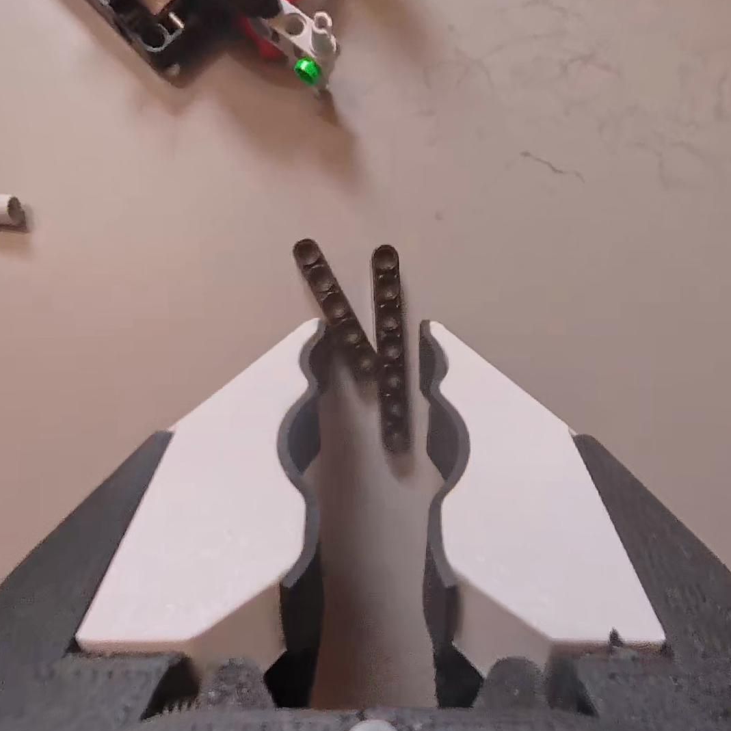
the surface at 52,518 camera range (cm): 15.0
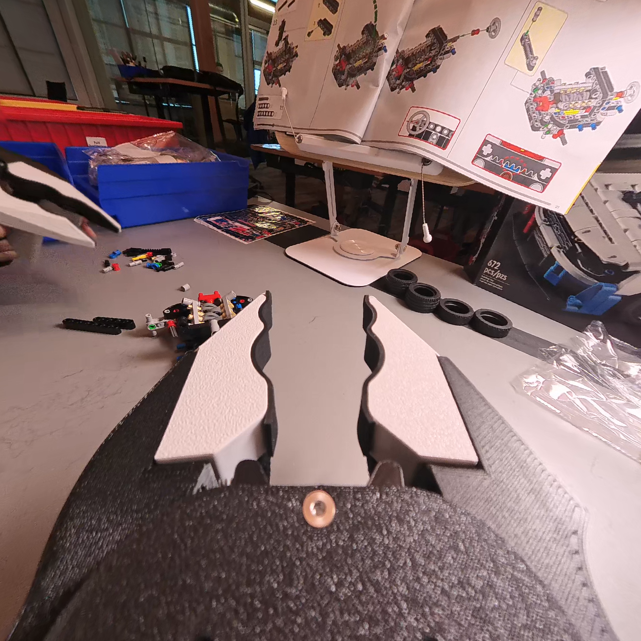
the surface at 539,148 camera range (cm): 27.6
